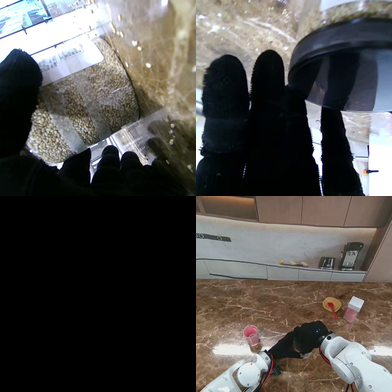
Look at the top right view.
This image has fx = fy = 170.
[INFO] d(the black lid at (368, 67), point (214, 6)): 18.3 cm
[INFO] point (241, 144) camera depth: 8.2 cm
[INFO] the black lid at (368, 67) z-depth: 8.0 cm
[INFO] range delta point (356, 148) minus point (214, 6): 91.1 cm
[INFO] point (365, 48) distance from viewpoint: 6.8 cm
[INFO] point (311, 91) depth (from camera): 11.3 cm
